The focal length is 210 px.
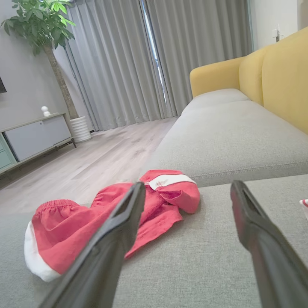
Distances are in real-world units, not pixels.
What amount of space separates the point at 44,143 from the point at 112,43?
2010mm

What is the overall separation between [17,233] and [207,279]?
384 millimetres

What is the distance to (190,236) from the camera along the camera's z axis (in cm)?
27.0

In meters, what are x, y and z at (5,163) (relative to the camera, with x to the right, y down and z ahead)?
(-1.402, 0.094, 2.182)

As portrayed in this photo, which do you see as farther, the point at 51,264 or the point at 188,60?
the point at 188,60

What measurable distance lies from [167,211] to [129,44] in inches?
147.42

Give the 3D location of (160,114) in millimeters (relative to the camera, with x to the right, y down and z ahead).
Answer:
(125, -690, 3795)

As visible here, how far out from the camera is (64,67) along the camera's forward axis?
12.413 ft

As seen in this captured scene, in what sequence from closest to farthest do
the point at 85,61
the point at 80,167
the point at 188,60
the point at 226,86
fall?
the point at 80,167 < the point at 226,86 < the point at 188,60 < the point at 85,61

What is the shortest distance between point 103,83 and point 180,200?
12.768 feet

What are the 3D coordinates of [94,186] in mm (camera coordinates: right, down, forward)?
(-426, 242, 1597)

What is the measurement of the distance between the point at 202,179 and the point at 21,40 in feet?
11.386

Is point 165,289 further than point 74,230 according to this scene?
No

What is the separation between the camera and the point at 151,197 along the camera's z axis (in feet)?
1.117

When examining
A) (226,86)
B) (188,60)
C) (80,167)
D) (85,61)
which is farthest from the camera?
(85,61)

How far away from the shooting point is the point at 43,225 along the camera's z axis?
1.029ft

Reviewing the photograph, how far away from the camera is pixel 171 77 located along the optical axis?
3544 millimetres

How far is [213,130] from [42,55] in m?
3.418

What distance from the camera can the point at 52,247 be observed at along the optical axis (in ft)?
0.937

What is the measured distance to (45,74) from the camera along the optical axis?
333.9 centimetres

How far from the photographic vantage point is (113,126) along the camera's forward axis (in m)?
4.090

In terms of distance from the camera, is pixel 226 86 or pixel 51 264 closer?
pixel 51 264

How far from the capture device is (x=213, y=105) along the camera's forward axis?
4.735 ft
